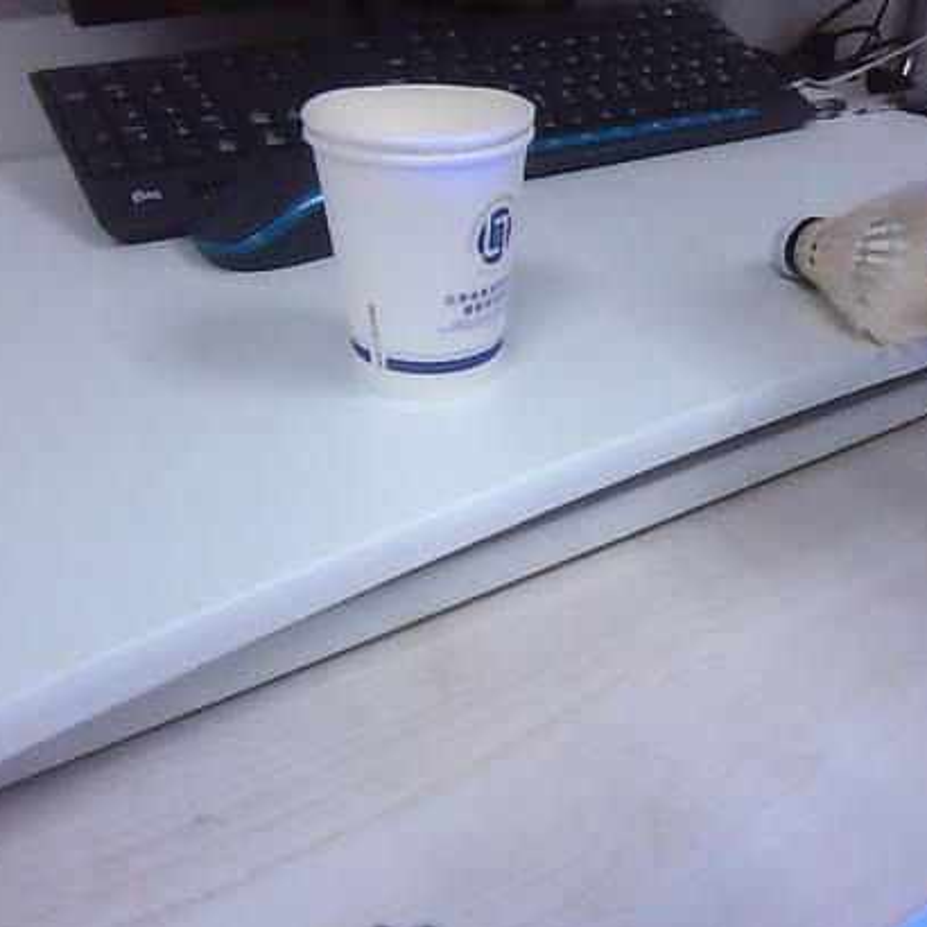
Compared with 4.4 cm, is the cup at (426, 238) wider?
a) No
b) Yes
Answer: b) Yes
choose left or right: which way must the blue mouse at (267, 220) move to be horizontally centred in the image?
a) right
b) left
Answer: a) right
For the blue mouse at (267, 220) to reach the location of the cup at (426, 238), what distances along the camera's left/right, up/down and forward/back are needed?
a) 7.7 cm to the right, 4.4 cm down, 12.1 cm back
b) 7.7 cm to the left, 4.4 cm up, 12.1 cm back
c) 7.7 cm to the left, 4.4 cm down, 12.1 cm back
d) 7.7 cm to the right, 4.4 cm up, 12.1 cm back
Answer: a) 7.7 cm to the right, 4.4 cm down, 12.1 cm back
